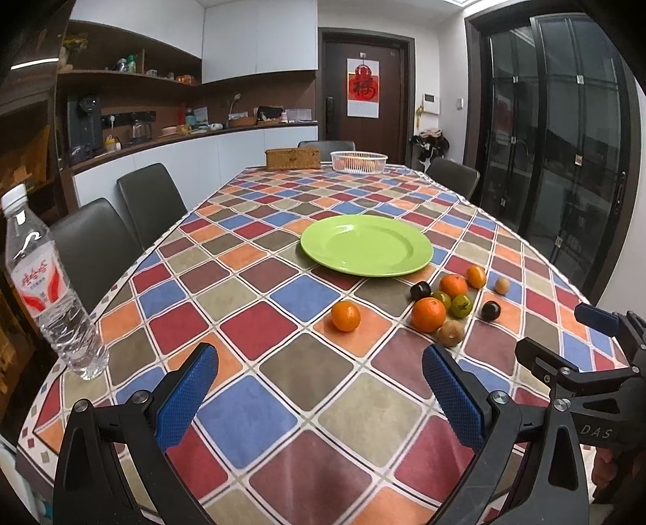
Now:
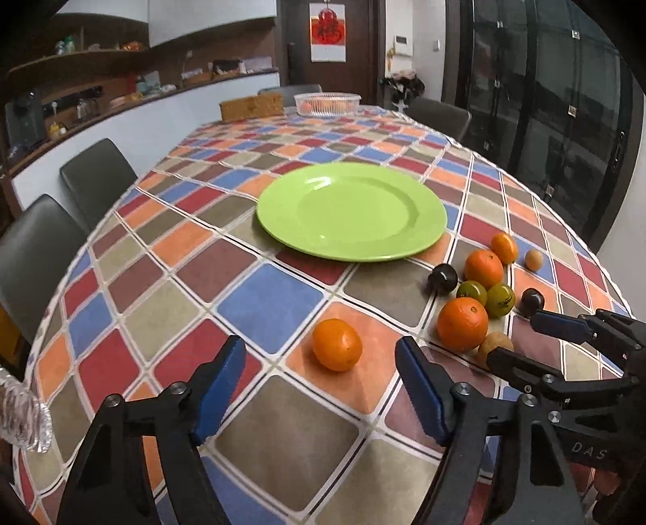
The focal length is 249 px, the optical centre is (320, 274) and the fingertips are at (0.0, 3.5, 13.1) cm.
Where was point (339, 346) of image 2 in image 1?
[345, 313]
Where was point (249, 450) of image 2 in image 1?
[280, 372]
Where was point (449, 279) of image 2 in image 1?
[424, 291]
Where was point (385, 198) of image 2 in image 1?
[391, 240]
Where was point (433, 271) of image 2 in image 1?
[414, 285]
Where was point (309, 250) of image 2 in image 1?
[335, 267]
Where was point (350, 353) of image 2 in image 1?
[352, 318]
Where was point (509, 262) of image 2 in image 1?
[479, 286]
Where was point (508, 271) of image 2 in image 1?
[478, 293]
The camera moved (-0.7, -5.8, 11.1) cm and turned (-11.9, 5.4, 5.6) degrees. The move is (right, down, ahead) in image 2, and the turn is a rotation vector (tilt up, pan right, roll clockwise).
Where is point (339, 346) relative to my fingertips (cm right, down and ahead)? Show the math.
In image 1: (345, 313)
Lens distortion: small
With the camera's turn undone = (345, 313) rotated by (11.9, -5.4, -5.6) degrees = (322, 259)
Shift in y = 259 - 346 = -87 px
Pixels from centre = 259 - 274 = -15 px
Depth = (focal length · move down - pixels from centre · move ahead) / shift = (249 · (-5.8) - (-15) · 11.1) / (-87) = (-1444.2 - (-166.5)) / (-87) = -1277.7 / (-87) = 14.7 cm
Right of the camera = (x - centre x) · depth / focal length = (339 - 320) · 14.7 / 249 = 1.1 cm
Down from the camera = (y - centre y) · depth / focal length = (346 - 274) · 14.7 / 249 = 4.3 cm
Offset = (right, down, depth) - fingertips = (1.1, 4.3, 14.7) - (0.0, 3.5, 13.1) = (1.1, 0.8, 1.6) cm
Between the fingers? maybe
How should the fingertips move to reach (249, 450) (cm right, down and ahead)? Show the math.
In image 1: (280, 372)
Lens distortion: too large to triangulate
Depth ≈ 11.8 cm
Right of the camera ≈ -4.3 cm
Down from the camera ≈ 10.6 cm
Offset = (right, down, depth) - fingertips = (-4.3, 10.6, 11.8) - (0.0, 3.5, 13.1) = (-4.3, 7.1, -1.3) cm
Between the fingers? no
